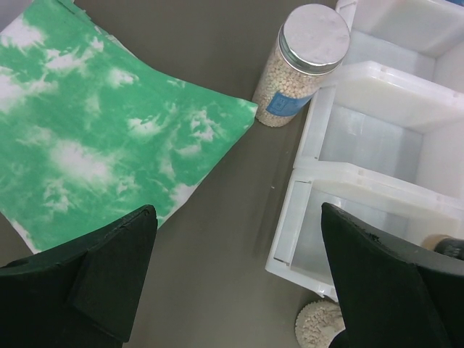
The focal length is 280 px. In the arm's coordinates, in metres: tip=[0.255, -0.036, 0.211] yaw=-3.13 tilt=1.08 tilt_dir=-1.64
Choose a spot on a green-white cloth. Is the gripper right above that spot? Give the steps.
Green-white cloth: at (105, 135)
Where the gripper would land: (215, 222)
Gap right in the image ~ -0.126 m
Gap up in the image ~ 0.093 m
Image right, in the arm's axes = (cos(yaw), sin(yaw)) = (cos(-3.13), sin(-3.13)) = (-1.000, -0.012)
Image up, in the arm's axes = (-sin(yaw), cos(yaw)) = (0.012, -1.000)
Move = gap right * image right + gap up * image up = -0.126 * (-1.000, -0.012) + 0.093 * (0.012, -1.000) = (0.127, -0.091) m
New position = tip + move = (0.255, -0.036) + (0.127, -0.091) = (0.382, -0.127) m
Distance to move = sqrt(0.127**2 + (-0.091)**2) = 0.156 m
Lined up (within 0.02 m)? 0.156 >= 0.02, so no
